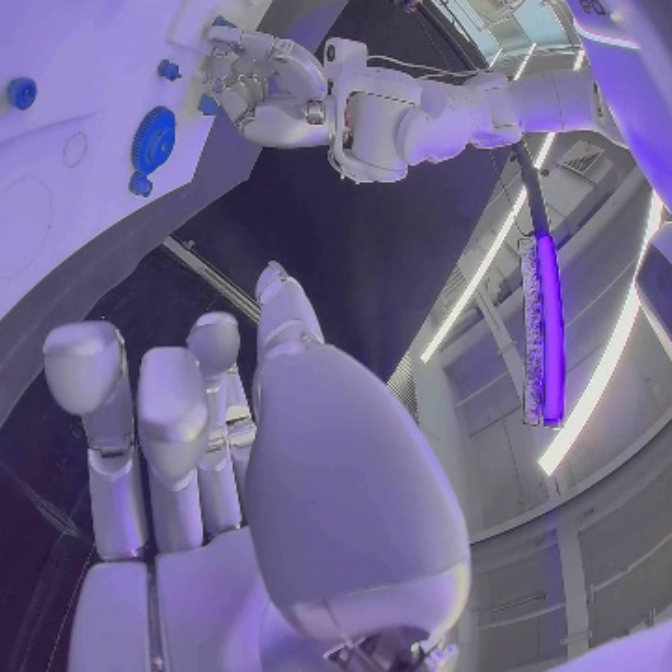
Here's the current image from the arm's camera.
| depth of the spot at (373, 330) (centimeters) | 146 |
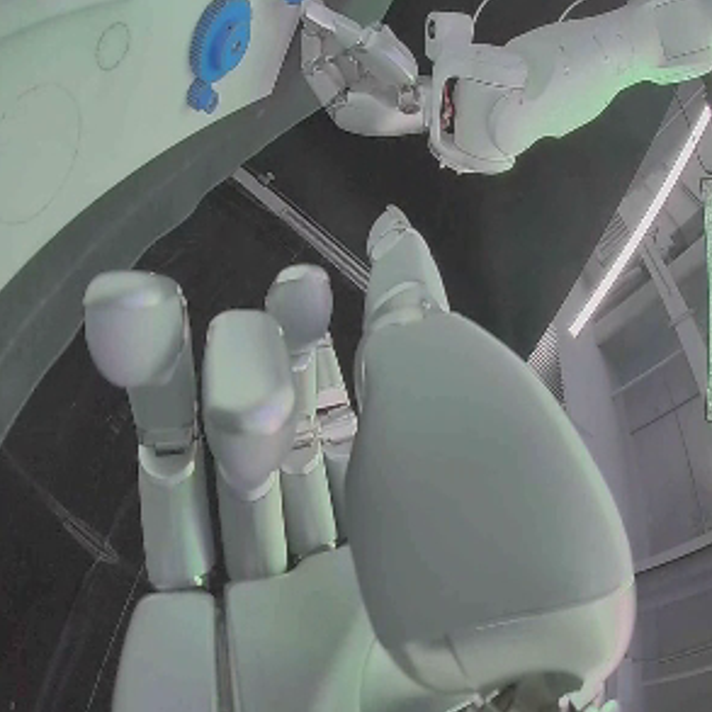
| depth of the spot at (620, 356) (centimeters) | 250 |
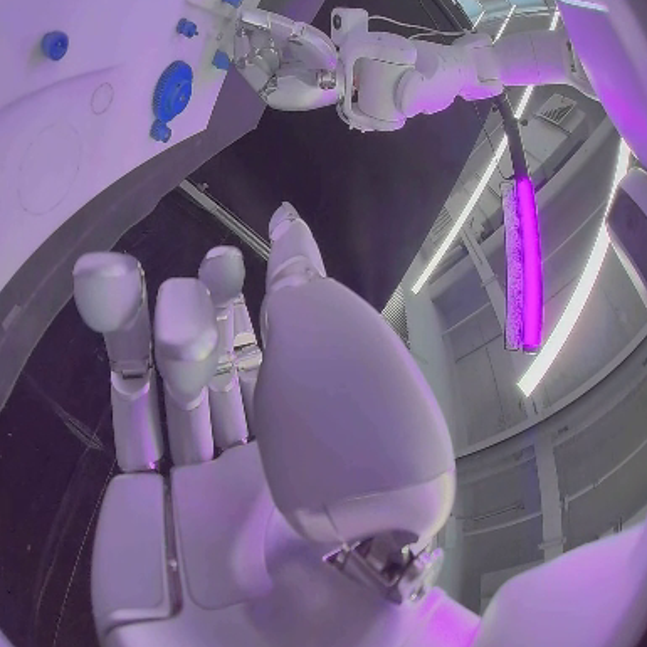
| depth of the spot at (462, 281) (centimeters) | 303 |
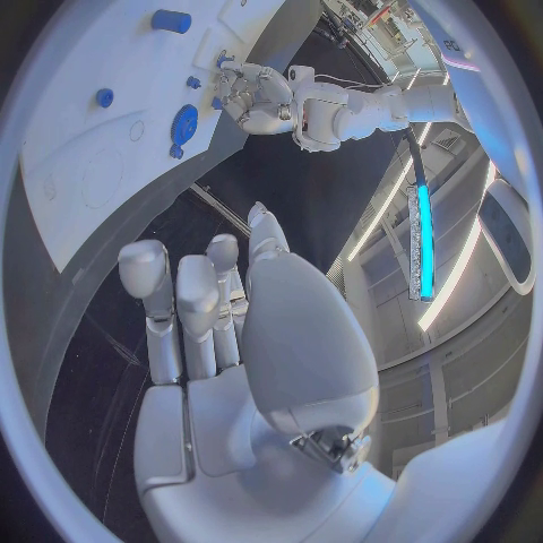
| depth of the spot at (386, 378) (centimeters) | 129 |
